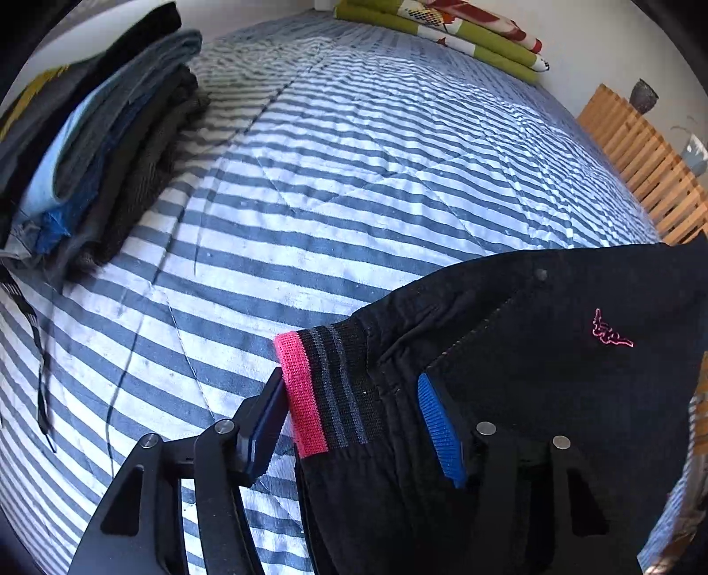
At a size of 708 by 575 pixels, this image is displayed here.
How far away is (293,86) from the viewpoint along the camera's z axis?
250mm

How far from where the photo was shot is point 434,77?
0.354 meters

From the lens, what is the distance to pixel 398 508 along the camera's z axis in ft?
0.316

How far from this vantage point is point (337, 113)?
0.232 metres

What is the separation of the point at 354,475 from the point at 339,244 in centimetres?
12.6

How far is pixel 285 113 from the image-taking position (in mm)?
219

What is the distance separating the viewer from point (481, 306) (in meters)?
0.148

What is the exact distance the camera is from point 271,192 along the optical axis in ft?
0.565

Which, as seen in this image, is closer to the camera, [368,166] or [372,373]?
[372,373]

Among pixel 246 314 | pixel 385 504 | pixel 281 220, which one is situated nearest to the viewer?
pixel 385 504

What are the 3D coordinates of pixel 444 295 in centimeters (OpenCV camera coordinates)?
(4.8, -0.4, 14.5)

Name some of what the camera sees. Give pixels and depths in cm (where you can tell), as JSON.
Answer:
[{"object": "pink band", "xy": [301, 398]}, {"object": "striped bed cover", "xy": [332, 177], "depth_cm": 18.7}]

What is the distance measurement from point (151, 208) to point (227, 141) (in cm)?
9.2

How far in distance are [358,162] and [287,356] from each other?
0.164 meters

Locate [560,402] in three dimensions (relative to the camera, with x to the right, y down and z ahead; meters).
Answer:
(0.131, 0.064, 0.131)

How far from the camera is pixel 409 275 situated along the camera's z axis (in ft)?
0.533

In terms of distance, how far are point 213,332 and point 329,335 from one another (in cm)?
6.3

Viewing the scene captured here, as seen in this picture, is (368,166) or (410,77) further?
(410,77)
